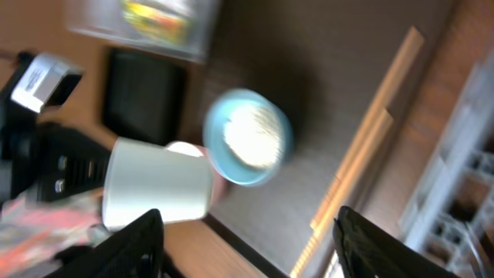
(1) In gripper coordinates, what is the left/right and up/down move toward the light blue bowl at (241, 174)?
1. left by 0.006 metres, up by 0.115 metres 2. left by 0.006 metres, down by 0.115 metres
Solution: 2.
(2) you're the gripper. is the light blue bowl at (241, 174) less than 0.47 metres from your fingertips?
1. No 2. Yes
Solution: 2.
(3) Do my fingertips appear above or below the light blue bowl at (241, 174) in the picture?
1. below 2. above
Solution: 1.
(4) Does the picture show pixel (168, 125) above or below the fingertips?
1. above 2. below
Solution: 1.
